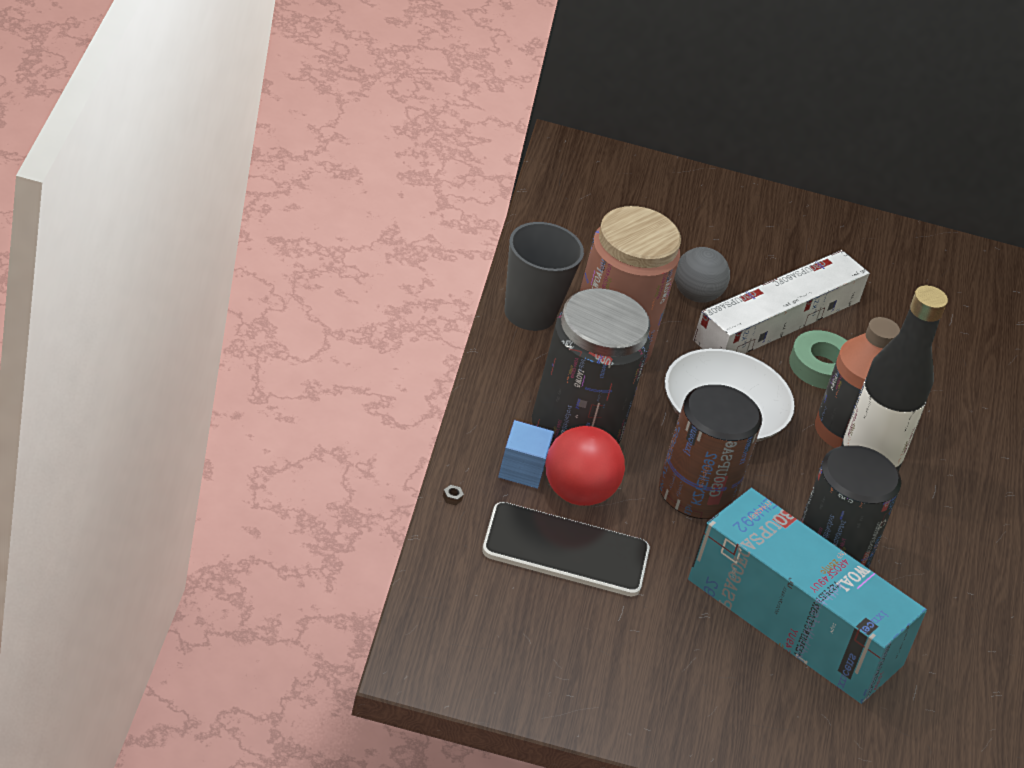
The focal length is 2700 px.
From where the picture was taken, the ball at column 702, row 274 is about 9 feet away.
Looking through the camera, the spot at column 923, row 402 is about 8 feet away.
The distance of the box at column 782, row 305 from the spot at column 792, row 155 is about 1 foot.
Judging by eye, the can at column 853, row 500 is 8 feet from the camera.
In camera coordinates, the box at column 782, row 305 has a depth of 9 feet.
The spot at column 590, row 338 appears at a camera distance of 8 feet.
The spot at column 14, row 452 appears at a camera distance of 7 feet.
Of the two, the spot at column 792, row 155 and the spot at column 600, row 487, the farther is the spot at column 792, row 155.
